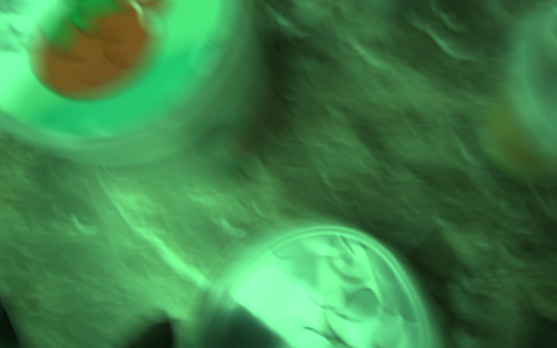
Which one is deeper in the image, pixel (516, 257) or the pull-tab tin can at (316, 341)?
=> pixel (516, 257)
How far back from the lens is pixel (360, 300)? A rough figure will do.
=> approximately 111mm
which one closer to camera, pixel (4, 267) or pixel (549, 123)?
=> pixel (549, 123)
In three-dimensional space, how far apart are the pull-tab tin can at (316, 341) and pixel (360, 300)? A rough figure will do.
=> approximately 17mm
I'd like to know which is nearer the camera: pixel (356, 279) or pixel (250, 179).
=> pixel (356, 279)
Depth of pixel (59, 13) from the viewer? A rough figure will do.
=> approximately 117mm
